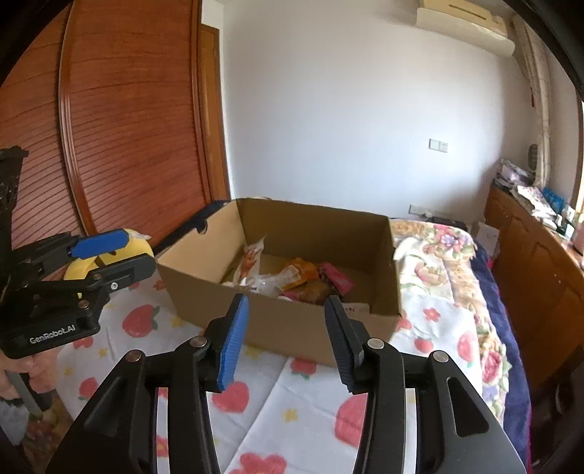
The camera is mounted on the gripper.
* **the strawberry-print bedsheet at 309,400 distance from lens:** 22 cm
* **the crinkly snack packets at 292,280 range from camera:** 39 cm
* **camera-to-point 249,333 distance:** 27 cm
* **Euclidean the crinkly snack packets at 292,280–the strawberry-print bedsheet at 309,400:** 21 cm
